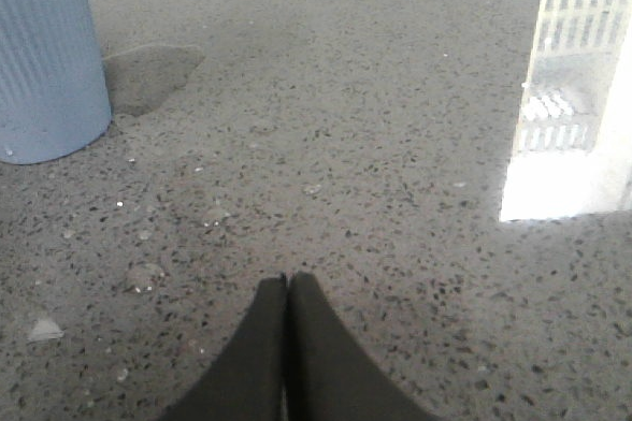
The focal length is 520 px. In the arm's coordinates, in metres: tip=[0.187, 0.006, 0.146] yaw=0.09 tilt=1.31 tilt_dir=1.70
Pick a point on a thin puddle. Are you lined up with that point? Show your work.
Thin puddle: pixel (151, 76)
Spot straight below the gripper: (314, 393)
Error right in the image ≈ -0.079 m
Error up in the image ≈ 0.191 m
Image right, in the arm's axes = (cos(yaw), sin(yaw)) = (cos(0.09), sin(0.09)) = (0.996, 0.090)
Image up, in the arm's axes = (-sin(yaw), cos(yaw)) = (-0.090, 0.996)
Move = error right * image right + error up * image up = -0.079 * (0.996, 0.090) + 0.191 * (-0.090, 0.996) = (-0.096, 0.183) m
New position = tip + move = (0.187, 0.006) + (-0.096, 0.183) = (0.091, 0.189) m
Length of the move = sqrt((-0.096)^2 + 0.183^2) = 0.207 m
Lined up (within 0.02 m)? 0.207 >= 0.02, so no
